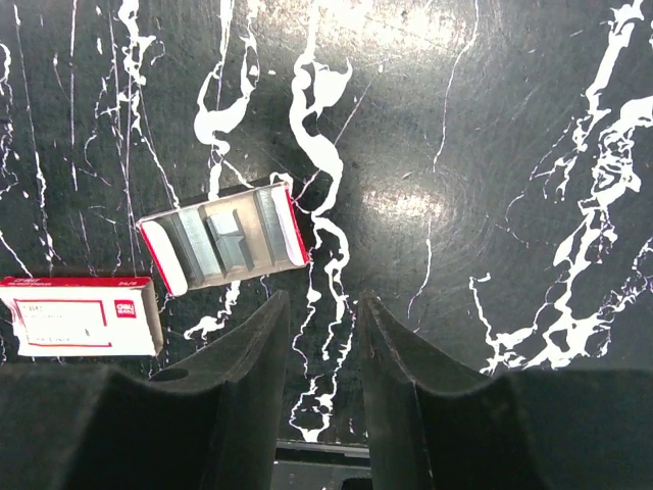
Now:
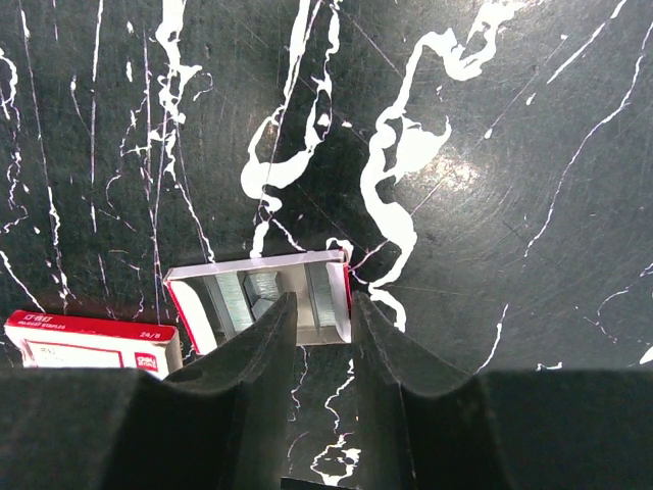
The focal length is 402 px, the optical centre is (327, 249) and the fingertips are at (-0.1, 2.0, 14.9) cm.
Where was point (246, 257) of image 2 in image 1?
[205, 199]
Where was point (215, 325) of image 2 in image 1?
[186, 270]
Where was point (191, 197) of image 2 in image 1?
[155, 149]
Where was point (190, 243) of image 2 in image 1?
[157, 191]
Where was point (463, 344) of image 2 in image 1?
[402, 264]
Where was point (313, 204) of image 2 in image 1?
[255, 144]
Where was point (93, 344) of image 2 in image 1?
[76, 296]
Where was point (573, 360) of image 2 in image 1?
[498, 270]
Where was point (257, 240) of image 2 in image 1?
[213, 182]
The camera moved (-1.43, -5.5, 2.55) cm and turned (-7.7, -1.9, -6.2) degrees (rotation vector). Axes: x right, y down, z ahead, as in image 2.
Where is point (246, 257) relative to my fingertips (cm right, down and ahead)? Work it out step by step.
In image 1: (205, 199)
Lens distortion: small
Without the rotation = (205, 199) rotated by (7.7, 1.9, 6.2) degrees = (225, 131)
Parallax in y = 131 - 257 = -126 px
Pixels from centre = 131 - 249 = -118 px
Depth = (focal length * move down - pixels from centre * move ahead) / parallax = (402 * (-5.5) - (-118) * 2.55) / (-126) = (-2211 - (-300.9)) / (-126) = -1910.1 / (-126) = 15.2 cm
Right of the camera = (x - centre x) * depth / focal length = (246 - 327) * 15.2 / 402 = -3.1 cm
Down from the camera = (y - centre y) * depth / focal length = (257 - 249) * 15.2 / 402 = 0.3 cm
Offset = (right, down, depth) - fingertips = (-3.1, 0.3, 15.2) - (-0.1, 2.0, 14.9) = (-3.0, -1.7, 0.3) cm
If I closed now, would that point be between the fingertips? maybe
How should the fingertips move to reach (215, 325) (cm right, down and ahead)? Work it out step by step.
In image 1: (186, 270)
Lens distortion: small
Without the rotation = (186, 270) rotated by (7.7, 1.9, 6.2) degrees = (202, 201)
Parallax in y = 201 - 325 = -124 px
Pixels from centre = 201 - 249 = -48 px
Depth = (focal length * move down - pixels from centre * move ahead) / parallax = (402 * (-5.5) - (-48) * 2.55) / (-124) = (-2211 - (-122.4)) / (-124) = -2088.6 / (-124) = 16.8 cm
Right of the camera = (x - centre x) * depth / focal length = (215 - 327) * 16.8 / 402 = -4.7 cm
Down from the camera = (y - centre y) * depth / focal length = (325 - 249) * 16.8 / 402 = 3.2 cm
Offset = (right, down, depth) - fingertips = (-4.7, 3.2, 16.8) - (-0.1, 2.0, 14.9) = (-4.6, 1.2, 1.9) cm
If I closed now, would that point be between the fingertips? no
